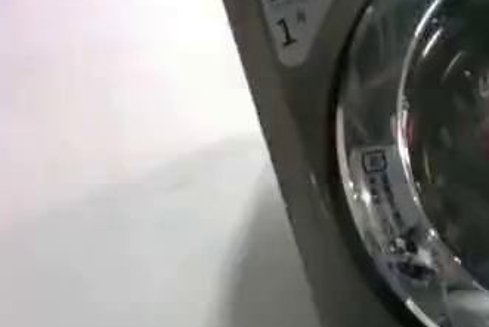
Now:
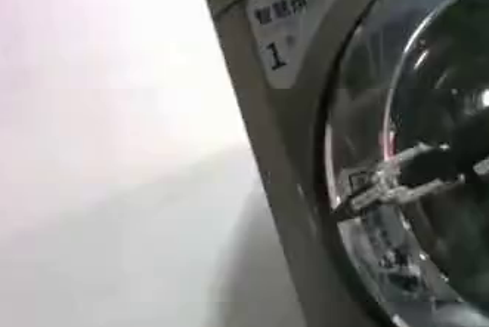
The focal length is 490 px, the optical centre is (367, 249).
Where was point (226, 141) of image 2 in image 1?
[236, 128]
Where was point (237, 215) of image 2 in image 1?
[243, 203]
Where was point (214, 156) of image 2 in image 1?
[224, 142]
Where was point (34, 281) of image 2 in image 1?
[40, 268]
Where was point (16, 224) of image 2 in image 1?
[22, 210]
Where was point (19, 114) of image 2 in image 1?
[26, 100]
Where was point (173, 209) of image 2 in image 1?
[179, 196]
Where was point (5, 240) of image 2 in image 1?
[11, 226]
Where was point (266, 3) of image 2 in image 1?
out of view
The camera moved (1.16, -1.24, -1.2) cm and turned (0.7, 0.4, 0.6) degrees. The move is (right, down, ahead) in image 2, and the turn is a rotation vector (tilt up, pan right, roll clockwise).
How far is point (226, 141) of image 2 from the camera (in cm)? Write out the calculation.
Same point in image 1: (236, 128)
Lens distortion: small
Without the rotation = (236, 128) rotated by (-0.7, -0.4, -0.6) degrees = (231, 136)
Shift in x = 231 - 226 = 5 px, too small to triangulate
Depth ~ 153.0 cm
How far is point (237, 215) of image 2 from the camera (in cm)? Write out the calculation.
Same point in image 1: (243, 203)
Lens distortion: small
Without the rotation = (243, 203) rotated by (-0.7, -0.4, -0.6) degrees = (239, 210)
Shift in y = 210 - 215 = -5 px, too small to triangulate
Depth ~ 148.6 cm
